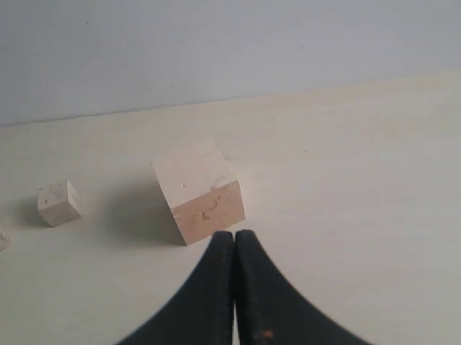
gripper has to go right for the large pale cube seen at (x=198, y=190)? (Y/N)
N

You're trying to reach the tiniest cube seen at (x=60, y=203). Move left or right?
left

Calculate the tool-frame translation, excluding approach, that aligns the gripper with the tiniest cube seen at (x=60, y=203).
left 21.4 centimetres, then down 14.0 centimetres

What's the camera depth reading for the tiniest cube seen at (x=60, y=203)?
45.8 centimetres

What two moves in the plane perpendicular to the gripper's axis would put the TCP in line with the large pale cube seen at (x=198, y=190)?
left 3.2 centimetres, then down 9.3 centimetres

